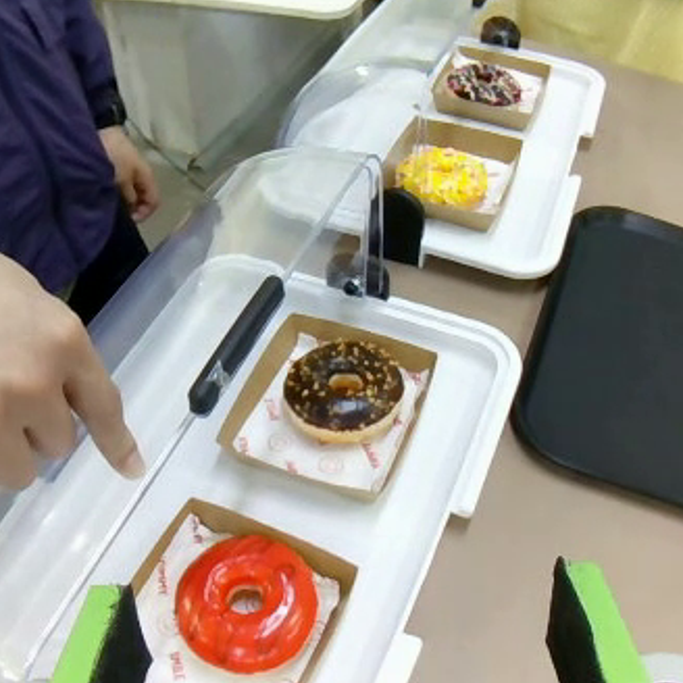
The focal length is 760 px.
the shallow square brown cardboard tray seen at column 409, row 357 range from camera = 61.1 cm
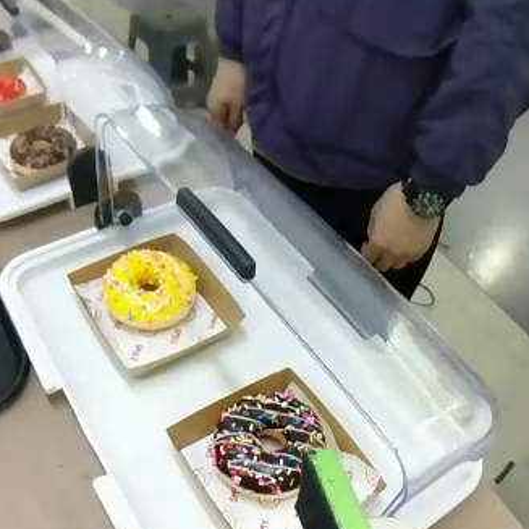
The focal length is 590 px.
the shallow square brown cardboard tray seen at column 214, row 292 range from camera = 59.1 cm
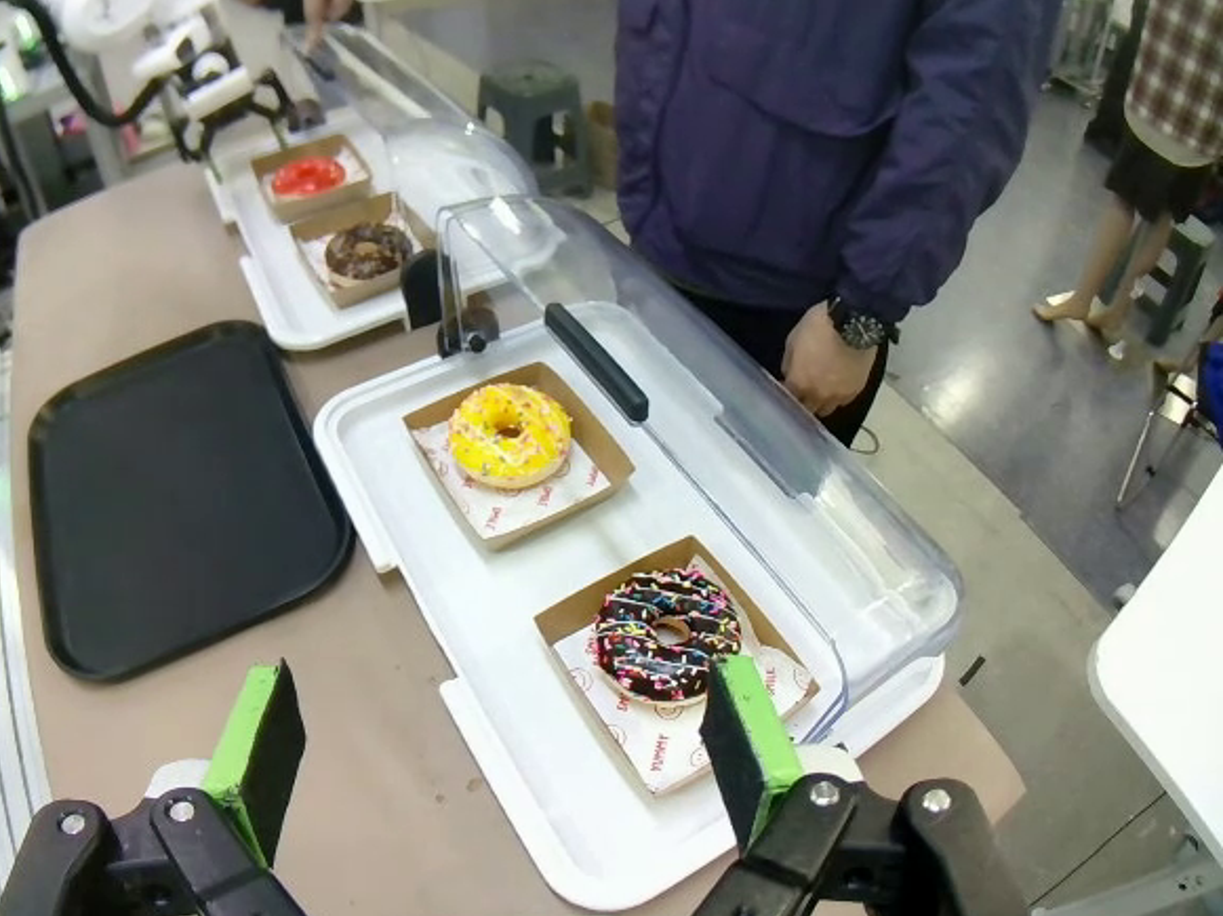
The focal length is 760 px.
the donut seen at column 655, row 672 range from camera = 45.2 cm
